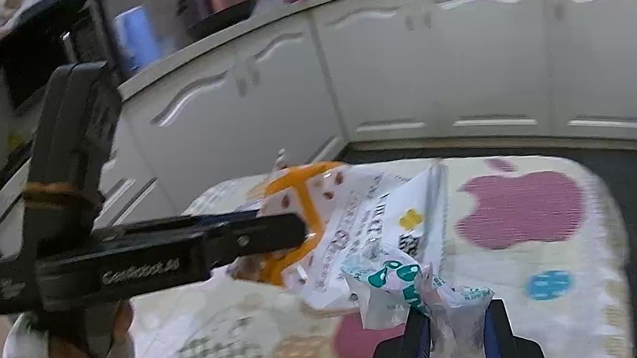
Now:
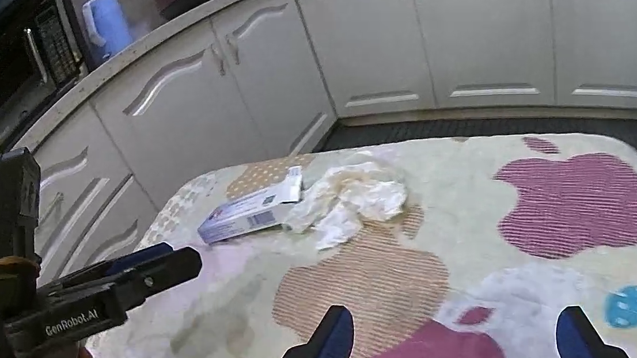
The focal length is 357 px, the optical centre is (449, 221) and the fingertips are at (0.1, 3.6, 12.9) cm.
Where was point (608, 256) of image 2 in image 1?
[539, 248]
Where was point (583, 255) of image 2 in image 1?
[518, 247]
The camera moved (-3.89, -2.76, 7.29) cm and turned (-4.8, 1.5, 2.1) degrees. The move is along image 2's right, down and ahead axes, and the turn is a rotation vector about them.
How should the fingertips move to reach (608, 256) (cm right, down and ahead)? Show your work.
Match in image 1: (539, 248)
Lens distortion: too large to triangulate
Depth ≈ 22.2 cm
Right of the camera ≈ 10.7 cm
Down from the camera ≈ 2.3 cm
Offset = (right, down, depth) - fingertips = (10.7, 2.3, 22.2) - (0.1, 3.6, 12.9) = (10.6, -1.3, 9.3) cm
Between the fingers? no
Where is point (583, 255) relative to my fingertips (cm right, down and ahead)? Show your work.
Match in image 1: (518, 247)
Lens distortion: too large to triangulate
Depth ≈ 22.7 cm
Right of the camera ≈ 9.0 cm
Down from the camera ≈ 2.3 cm
Offset = (right, down, depth) - fingertips = (9.0, 2.3, 22.7) - (0.1, 3.6, 12.9) = (8.9, -1.3, 9.8) cm
Between the fingers? no
